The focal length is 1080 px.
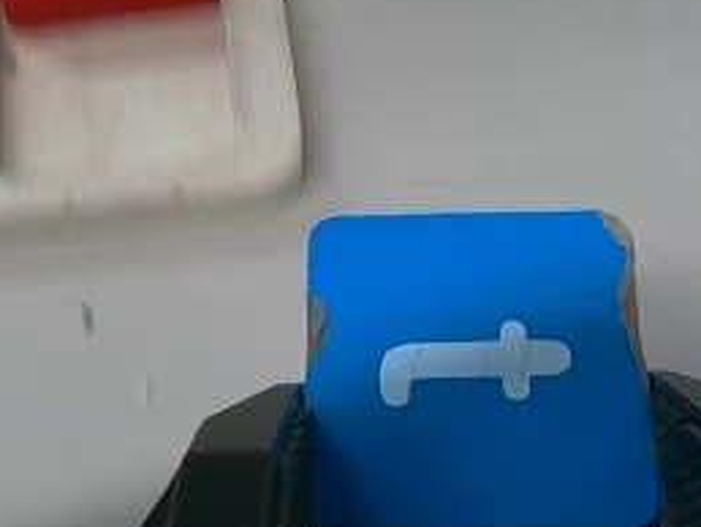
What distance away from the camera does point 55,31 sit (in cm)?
16.9

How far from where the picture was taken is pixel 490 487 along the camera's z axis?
9.1cm

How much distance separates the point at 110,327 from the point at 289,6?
0.06m

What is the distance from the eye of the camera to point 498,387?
9.7 centimetres

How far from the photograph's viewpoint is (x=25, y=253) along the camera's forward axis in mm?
157

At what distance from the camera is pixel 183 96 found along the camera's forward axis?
0.546 feet

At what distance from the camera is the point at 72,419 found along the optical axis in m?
0.15

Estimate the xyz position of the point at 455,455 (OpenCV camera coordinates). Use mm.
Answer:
(9, 17, 94)

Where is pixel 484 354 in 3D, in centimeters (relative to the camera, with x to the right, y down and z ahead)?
(1.3, 0.9, 9.9)

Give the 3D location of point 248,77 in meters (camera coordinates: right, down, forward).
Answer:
(-0.015, -0.028, 0.165)

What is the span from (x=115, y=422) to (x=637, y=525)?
8.0 centimetres

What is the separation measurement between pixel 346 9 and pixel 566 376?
0.324 feet

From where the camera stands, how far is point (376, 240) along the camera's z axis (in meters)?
0.11

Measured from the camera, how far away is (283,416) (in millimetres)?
88

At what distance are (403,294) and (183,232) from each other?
0.213 feet

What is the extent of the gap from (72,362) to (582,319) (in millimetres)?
79

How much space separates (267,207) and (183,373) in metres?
0.03

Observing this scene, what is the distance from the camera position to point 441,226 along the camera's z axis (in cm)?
10.7
